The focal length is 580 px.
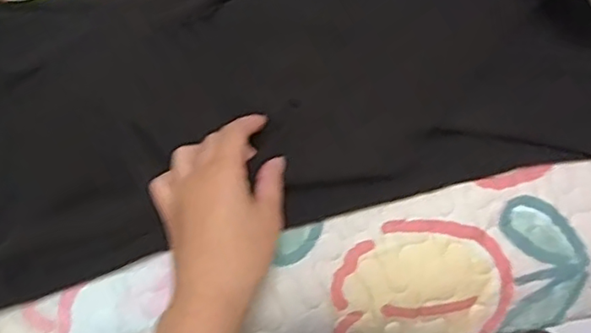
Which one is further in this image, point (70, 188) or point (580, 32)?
point (580, 32)

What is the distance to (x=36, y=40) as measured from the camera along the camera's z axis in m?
0.432

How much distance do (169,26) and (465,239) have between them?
0.278 metres

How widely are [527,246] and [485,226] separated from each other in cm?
3.4

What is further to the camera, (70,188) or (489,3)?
(489,3)

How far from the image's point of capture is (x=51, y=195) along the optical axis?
0.422m

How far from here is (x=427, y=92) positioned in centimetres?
45.1

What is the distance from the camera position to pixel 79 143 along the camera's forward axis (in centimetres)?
42.7

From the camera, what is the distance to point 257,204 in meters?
0.371

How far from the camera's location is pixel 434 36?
1.510 ft

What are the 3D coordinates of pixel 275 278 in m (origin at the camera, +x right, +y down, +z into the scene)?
(-0.015, 0.079, 0.432)

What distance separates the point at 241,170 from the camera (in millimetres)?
374

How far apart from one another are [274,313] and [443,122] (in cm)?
19.1

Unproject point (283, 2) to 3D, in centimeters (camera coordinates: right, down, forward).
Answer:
(-1.0, -13.3, 45.8)

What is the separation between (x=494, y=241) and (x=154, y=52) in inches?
11.58

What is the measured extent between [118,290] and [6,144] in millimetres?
137

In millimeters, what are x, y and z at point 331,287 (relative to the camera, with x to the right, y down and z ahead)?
(25, 87, 440)

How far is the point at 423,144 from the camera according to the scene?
17.79 inches

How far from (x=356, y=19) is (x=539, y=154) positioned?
6.72 inches

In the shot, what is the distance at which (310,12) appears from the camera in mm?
456
